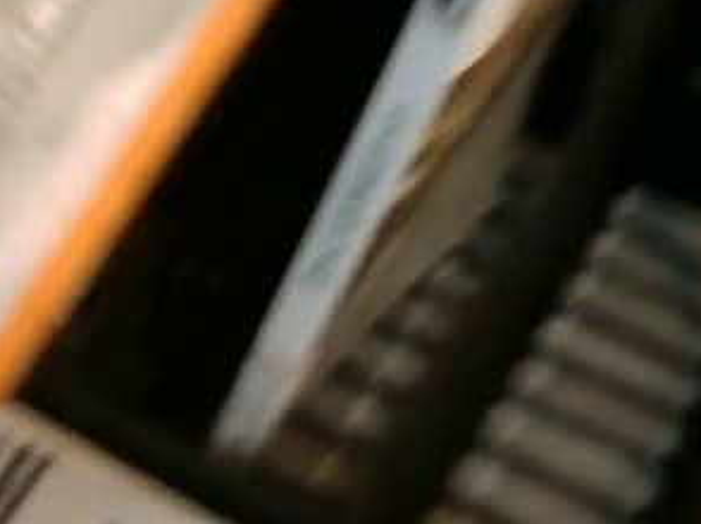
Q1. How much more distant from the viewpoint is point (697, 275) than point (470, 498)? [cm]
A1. Estimated 7.7 centimetres.

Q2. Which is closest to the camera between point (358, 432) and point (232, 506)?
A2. point (232, 506)

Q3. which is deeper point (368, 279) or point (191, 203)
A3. The farther one is point (191, 203).

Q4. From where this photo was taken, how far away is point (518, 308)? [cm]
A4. Around 45.7 centimetres.

